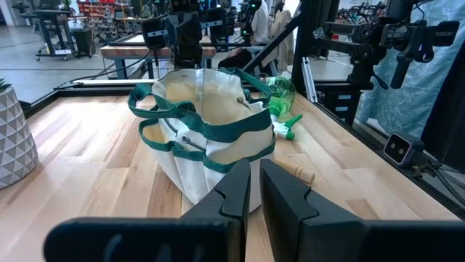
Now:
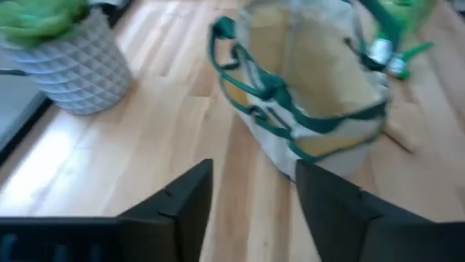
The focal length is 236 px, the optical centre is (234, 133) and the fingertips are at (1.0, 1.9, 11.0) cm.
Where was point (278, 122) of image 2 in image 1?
[193, 148]
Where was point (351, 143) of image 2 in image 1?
[254, 154]
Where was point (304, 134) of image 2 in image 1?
[214, 148]
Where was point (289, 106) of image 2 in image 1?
[199, 125]
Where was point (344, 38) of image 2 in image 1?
[237, 98]
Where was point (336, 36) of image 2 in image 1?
[231, 98]
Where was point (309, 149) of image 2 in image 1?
[220, 160]
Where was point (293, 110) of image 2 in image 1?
[202, 126]
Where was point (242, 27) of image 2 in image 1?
[157, 91]
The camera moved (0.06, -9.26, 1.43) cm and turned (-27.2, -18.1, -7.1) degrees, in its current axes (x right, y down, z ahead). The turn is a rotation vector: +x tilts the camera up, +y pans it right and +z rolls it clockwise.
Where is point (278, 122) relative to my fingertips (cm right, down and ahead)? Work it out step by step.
Same point in image 1: (193, 148)
Lens distortion: small
With the camera's turn undone = (193, 148) rotated by (27.2, 18.1, 7.1) degrees = (275, 29)
Disparity in y = 29 − 122 = -93 px
Pixels from centre = 29 − 133 = -104 px
Depth = (focal length × move down − pixels from centre × move ahead) / disparity = (236 × (-9.26) − (-104) × 1.43) / (-93) = (-2185.36 − (-148.72)) / (-93) = -2036.64 / (-93) = 21.9 cm
Right of the camera = (x − centre x) × depth / focal length = (278 − 234) × 21.9 / 236 = 4.1 cm
Down from the camera = (y − centre y) × depth / focal length = (122 − 133) × 21.9 / 236 = -1.0 cm
From the fingertips = (right, down, depth) − fingertips = (4.1, -1.0, 21.9) − (1.0, 1.9, 11.0) = (3.1, -2.9, 10.9) cm
Between the fingers? no
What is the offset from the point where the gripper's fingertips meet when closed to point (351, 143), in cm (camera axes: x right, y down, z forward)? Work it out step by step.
Same point in image 1: (254, 154)
Lens distortion: small
With the camera's turn undone = (254, 154) rotated by (27.2, 18.1, 7.1) degrees = (344, 41)
Disparity in y = 41 − 143 = -102 px
Pixels from centre = 41 − 133 = -92 px
Depth = (focal length × move down − pixels from centre × move ahead) / disparity = (236 × (-9.26) − (-92) × 1.43) / (-102) = (-2185.36 − (-131.56)) / (-102) = -2053.8 / (-102) = 20.1 cm
Right of the camera = (x − centre x) × depth / focal length = (351 − 234) × 20.1 / 236 = 10.0 cm
Down from the camera = (y − centre y) × depth / focal length = (143 − 133) × 20.1 / 236 = 0.9 cm
From the fingertips = (right, down, depth) − fingertips = (10.0, 0.9, 20.1) − (1.0, 1.9, 11.0) = (9.0, -1.0, 9.1) cm
Between the fingers? no
